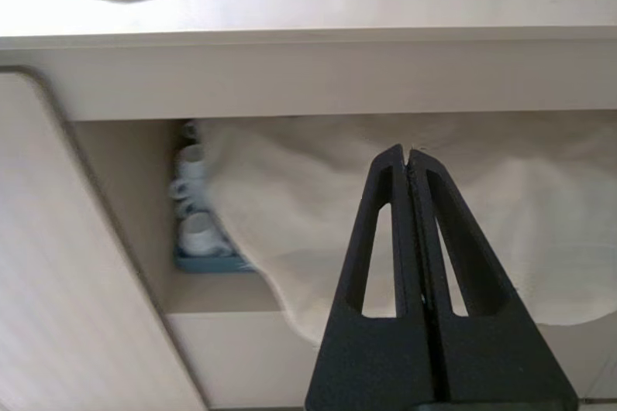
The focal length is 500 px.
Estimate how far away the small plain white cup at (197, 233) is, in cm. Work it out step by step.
Physical span ≈ 7.8 cm
Edge pixels: (186, 217), (211, 255)
Span in the image = √((211 − 186)² + (255 − 217)²) = 45 px
Distance = focal length × physical span / span in the image = 500 × 7.8 / 45 = 86.7 cm
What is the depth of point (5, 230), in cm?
65.0
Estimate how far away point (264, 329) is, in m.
0.849
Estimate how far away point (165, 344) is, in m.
0.844
